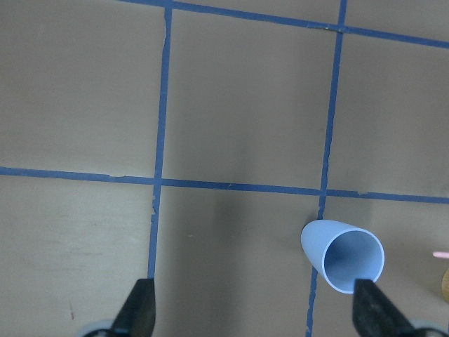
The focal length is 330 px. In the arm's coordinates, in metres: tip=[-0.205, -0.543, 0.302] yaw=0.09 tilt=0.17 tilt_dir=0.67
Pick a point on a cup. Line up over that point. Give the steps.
Cup: pixel (345, 252)
Where the gripper would land: (206, 206)
Gap right in the image ≈ 0.193 m
Gap up in the image ≈ -0.069 m
Image right, in the arm's axes = (cos(yaw), sin(yaw)) = (cos(0.09), sin(0.09)) = (0.996, 0.090)
Image up, in the arm's axes = (-sin(yaw), cos(yaw)) = (-0.090, 0.996)
Move = gap right * image right + gap up * image up = 0.193 * (0.996, 0.090) + (-0.069) * (-0.090, 0.996) = (0.198, -0.051) m
Target = tip + move = (-0.205, -0.543) + (0.198, -0.051) = (-0.007, -0.594) m
Length of the move = sqrt(0.198^2 + (-0.051)^2) = 0.204 m
Already lined up (within 0.02 m)? 0.204 >= 0.02, so no
